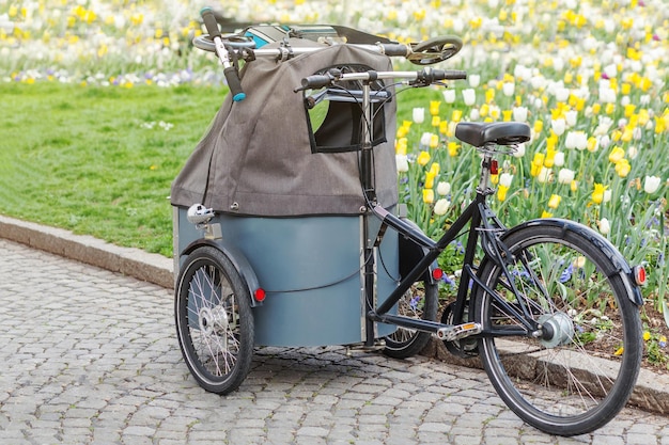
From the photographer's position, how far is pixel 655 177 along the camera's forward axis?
27.5 ft

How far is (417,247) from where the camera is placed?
6994 millimetres

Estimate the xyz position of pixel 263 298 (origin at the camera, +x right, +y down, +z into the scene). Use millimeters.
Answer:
(-260, 277, 6616)

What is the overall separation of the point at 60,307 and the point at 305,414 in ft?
8.76

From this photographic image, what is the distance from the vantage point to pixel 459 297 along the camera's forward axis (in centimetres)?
653

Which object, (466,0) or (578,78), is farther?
(466,0)

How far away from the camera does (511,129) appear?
19.9 ft

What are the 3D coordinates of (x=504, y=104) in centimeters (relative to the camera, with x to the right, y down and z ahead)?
(109, -76, 1163)

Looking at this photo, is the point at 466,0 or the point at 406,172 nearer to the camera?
the point at 406,172

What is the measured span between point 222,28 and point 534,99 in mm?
5353

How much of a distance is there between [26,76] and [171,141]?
4.13m

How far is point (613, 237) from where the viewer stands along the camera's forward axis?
25.9ft

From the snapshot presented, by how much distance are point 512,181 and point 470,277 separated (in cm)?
259

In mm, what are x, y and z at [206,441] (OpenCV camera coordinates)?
(-430, 738, 6098)

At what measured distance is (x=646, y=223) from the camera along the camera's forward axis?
8.12m

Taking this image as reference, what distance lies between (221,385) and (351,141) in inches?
41.0

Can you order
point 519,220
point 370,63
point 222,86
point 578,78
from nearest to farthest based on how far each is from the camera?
1. point 370,63
2. point 519,220
3. point 578,78
4. point 222,86

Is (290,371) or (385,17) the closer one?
(290,371)

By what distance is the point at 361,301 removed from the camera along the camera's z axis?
6.81 m

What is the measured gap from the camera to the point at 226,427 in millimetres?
6307

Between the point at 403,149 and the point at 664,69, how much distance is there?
485cm

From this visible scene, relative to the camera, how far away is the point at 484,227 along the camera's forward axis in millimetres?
6301

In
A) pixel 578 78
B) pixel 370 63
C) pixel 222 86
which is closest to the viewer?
pixel 370 63
